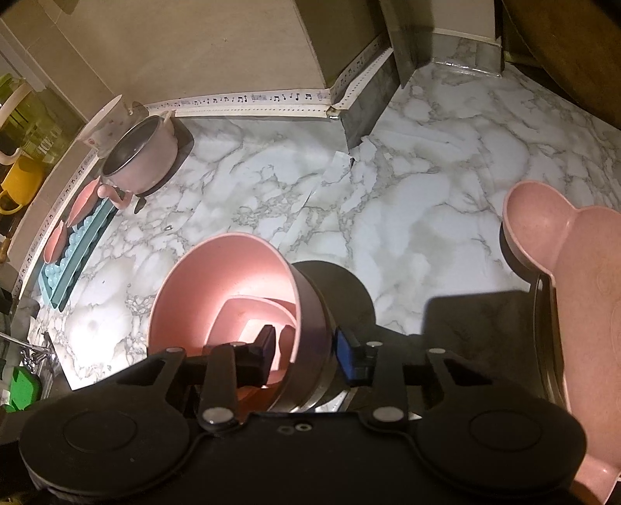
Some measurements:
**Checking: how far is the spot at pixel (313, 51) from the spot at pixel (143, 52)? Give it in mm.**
About 267 millimeters, straight-line.

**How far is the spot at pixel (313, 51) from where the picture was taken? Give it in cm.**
It's 20.2 centimeters away.

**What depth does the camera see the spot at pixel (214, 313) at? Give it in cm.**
I'd estimate 18.7 centimeters.

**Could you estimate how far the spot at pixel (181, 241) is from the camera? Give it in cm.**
The camera is 31.7 centimeters from the spot at pixel (181, 241).

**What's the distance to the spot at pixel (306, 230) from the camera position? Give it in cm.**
Its depth is about 26.6 centimeters.

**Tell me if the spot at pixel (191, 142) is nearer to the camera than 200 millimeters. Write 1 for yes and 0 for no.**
0

